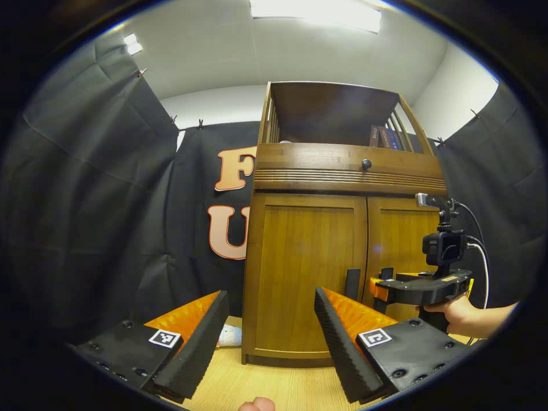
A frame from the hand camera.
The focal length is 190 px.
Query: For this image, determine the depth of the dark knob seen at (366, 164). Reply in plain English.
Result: Measured from the camera, the dark knob seen at (366, 164) is 403 mm away.
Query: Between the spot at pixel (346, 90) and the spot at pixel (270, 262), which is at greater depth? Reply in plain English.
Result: For the spot at pixel (346, 90) versus the spot at pixel (270, 262), the deeper object is the spot at pixel (346, 90).
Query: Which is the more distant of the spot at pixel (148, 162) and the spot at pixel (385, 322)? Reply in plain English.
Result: Of the spot at pixel (148, 162) and the spot at pixel (385, 322), the more distant from the viewpoint is the spot at pixel (148, 162).
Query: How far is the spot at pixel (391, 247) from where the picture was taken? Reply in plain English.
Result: From the viewpoint of this photo, the spot at pixel (391, 247) is 365 mm away.
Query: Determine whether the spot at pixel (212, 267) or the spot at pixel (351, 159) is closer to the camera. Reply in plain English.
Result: From the camera's viewpoint, the closer of the spot at pixel (212, 267) and the spot at pixel (351, 159) is the spot at pixel (351, 159).
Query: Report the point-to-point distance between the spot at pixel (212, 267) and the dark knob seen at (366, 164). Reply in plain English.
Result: The estimated distance from the dark knob seen at (366, 164) to the spot at pixel (212, 267) is 901 mm.
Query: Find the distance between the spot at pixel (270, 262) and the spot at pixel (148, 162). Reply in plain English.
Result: The Euclidean distance from the spot at pixel (270, 262) to the spot at pixel (148, 162) measures 901 mm.
